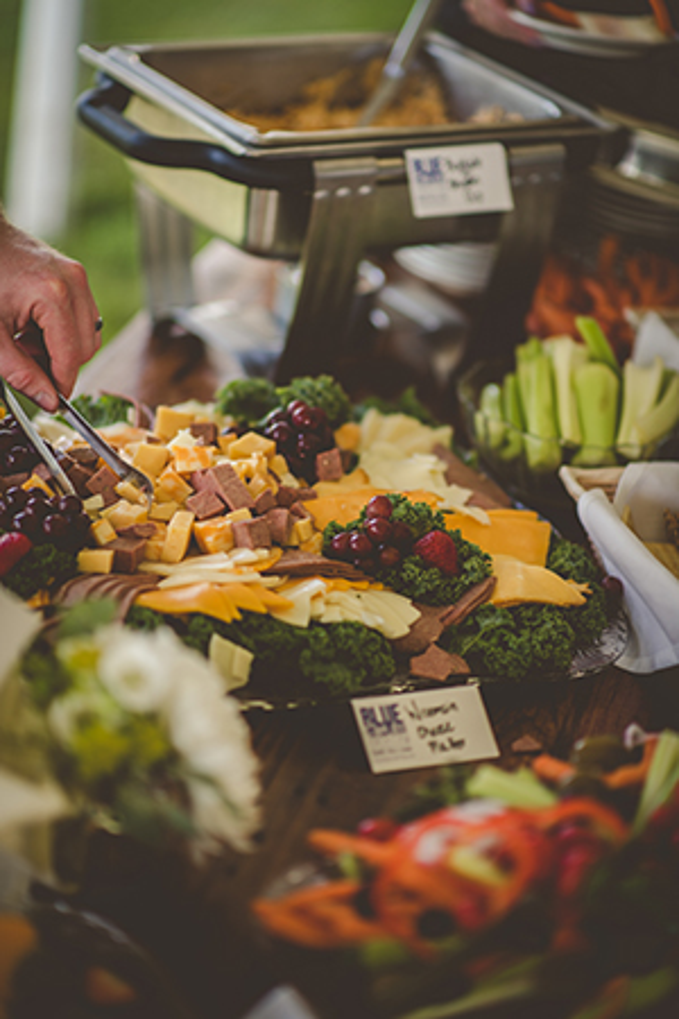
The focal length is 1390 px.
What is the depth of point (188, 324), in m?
1.384
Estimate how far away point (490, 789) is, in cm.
69.1
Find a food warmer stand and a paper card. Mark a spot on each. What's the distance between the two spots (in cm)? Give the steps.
Food warmer stand: pixel (329, 173), depth ≈ 111.8 cm
Paper card: pixel (424, 728), depth ≈ 81.9 cm
Gap across the image ≈ 40.2 cm
Depth gap = 111.8 - 81.9 = 29.9 cm
Total distance = sqrt(gap across the image^2 + depth gap^2) = sqrt(40.2^2 + 29.9^2) = 50.1 cm
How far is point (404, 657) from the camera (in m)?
0.896
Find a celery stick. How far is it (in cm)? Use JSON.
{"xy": [542, 415], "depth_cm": 116.1}
